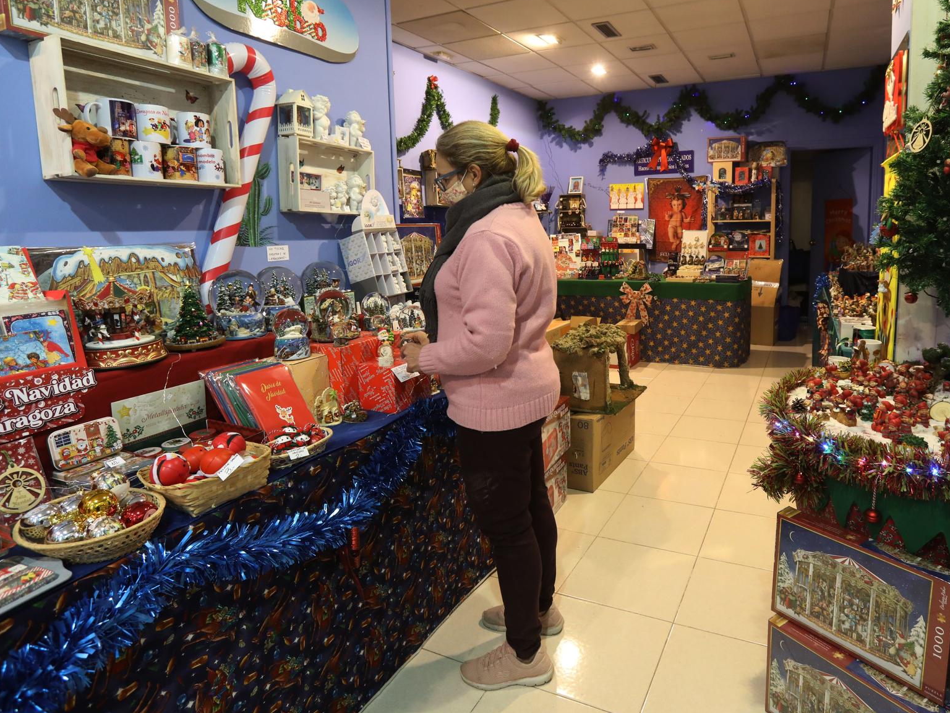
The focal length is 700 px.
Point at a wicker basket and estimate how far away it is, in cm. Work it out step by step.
Pixel: (99, 542)
Edges: (17, 543), (161, 520)
Span in pixels = √((161 − 17)² + (543 − 520)²) = 146 px
Actual span ≈ 24.5 cm
Distance from the camera = focal length × actual span / span in pixels = 700 × 24.5 / 146 = 117.5 cm
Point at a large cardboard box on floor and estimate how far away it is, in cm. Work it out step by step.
Pixel: (599, 443)
Edges: (571, 489), (633, 391)
Span in pixels = √((633 − 571)² + (489 − 391)²) = 116 px
Actual span ≈ 47.8 cm
Distance from the camera = focal length × actual span / span in pixels = 700 × 47.8 / 116 = 288.4 cm
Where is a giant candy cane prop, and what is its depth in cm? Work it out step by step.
Pixel: (245, 161)
Edges: (208, 299), (260, 54)
Span in pixels = √((260 − 208)² + (299 − 54)²) = 250 px
Actual span ≈ 74.0 cm
Distance from the camera = focal length × actual span / span in pixels = 700 × 74.0 / 250 = 207.2 cm
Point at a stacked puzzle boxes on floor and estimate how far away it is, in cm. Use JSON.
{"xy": [869, 599], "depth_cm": 148.5}
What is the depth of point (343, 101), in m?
2.547
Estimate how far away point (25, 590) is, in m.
1.086
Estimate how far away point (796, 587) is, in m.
1.608
